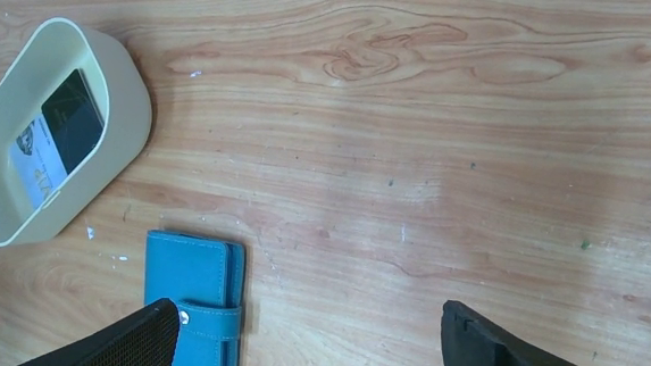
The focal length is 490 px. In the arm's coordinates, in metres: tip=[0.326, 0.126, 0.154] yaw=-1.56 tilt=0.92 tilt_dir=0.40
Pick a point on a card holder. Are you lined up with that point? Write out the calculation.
Card holder: at (193, 264)
Spot straight below the gripper: (428, 273)
Offset right in the picture: about -0.155 m
Offset up in the picture: about 0.001 m
Picture right, in the arm's axes = (cos(yaw), sin(yaw)) = (cos(-1.56), sin(-1.56)) = (0.011, -1.000)
Picture up, in the arm's axes = (-sin(yaw), cos(yaw)) = (1.000, 0.011)
Move = offset right * picture right + offset up * picture up = -0.155 * (0.011, -1.000) + 0.001 * (1.000, 0.011) = (-0.001, 0.155) m
New position = tip + move = (0.326, 0.126) + (-0.001, 0.155) = (0.325, 0.281) m
Distance to move = sqrt((-0.001)^2 + 0.155^2) = 0.155 m
Lined up (within 0.02 m)? 0.155 >= 0.02, so no
